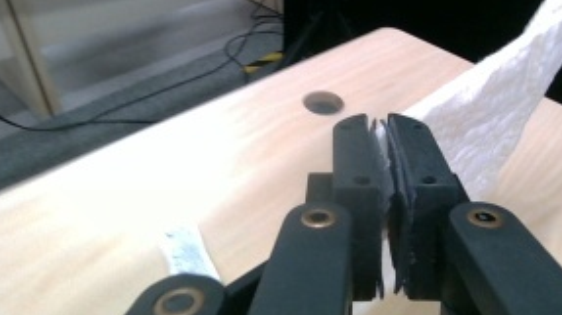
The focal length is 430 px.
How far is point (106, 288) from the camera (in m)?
0.302
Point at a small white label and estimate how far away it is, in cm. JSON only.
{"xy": [185, 249], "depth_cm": 33.5}
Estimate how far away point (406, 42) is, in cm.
66.4
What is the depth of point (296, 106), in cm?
50.0
